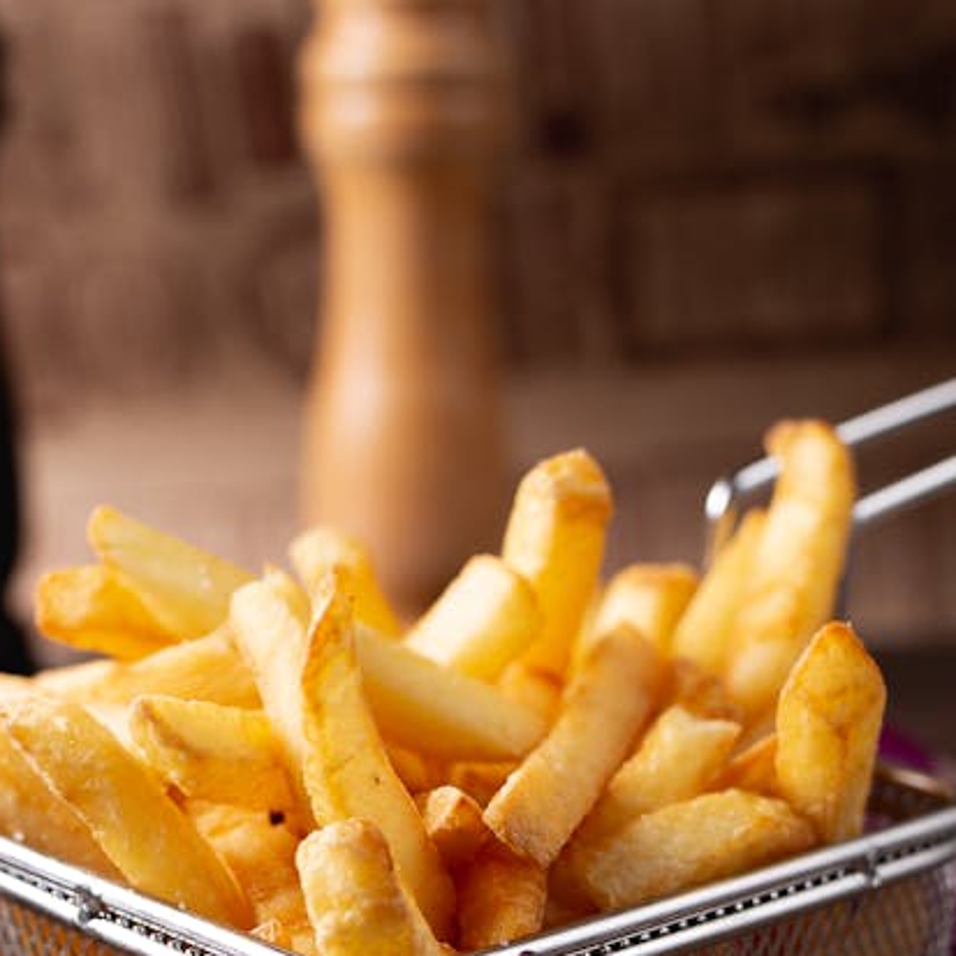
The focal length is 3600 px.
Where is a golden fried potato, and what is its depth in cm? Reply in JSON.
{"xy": [359, 762], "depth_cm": 40.7}
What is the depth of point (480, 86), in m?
0.684
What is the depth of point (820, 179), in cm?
79.3
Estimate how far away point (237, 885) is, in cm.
42.5
